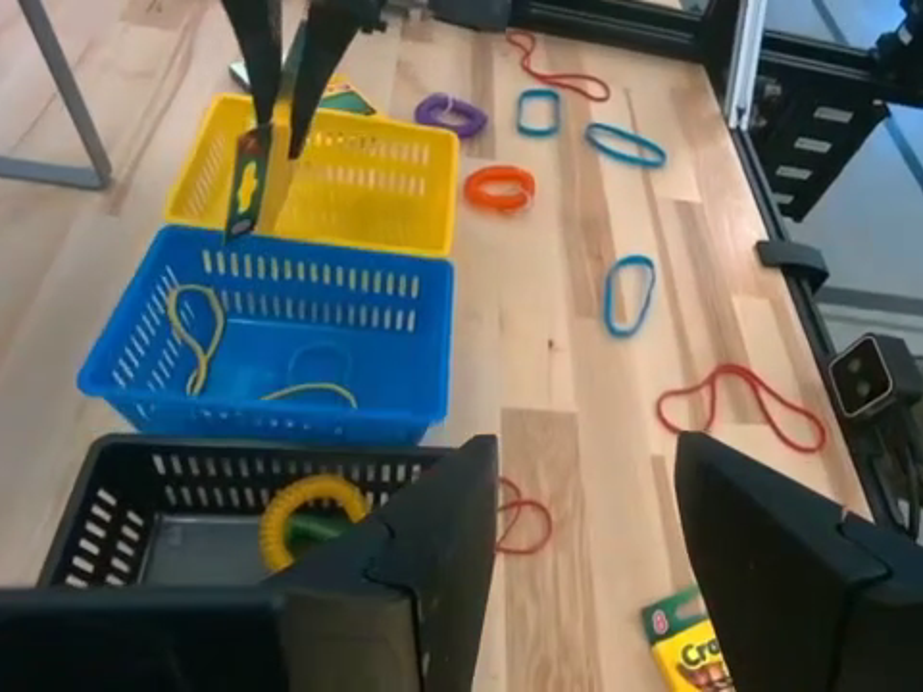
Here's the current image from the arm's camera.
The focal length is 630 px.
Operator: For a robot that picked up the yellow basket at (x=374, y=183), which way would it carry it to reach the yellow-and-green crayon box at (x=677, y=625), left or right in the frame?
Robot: right
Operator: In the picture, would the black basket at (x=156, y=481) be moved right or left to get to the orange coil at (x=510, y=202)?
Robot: right
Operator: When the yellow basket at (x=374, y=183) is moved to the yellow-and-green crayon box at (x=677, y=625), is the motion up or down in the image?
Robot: down
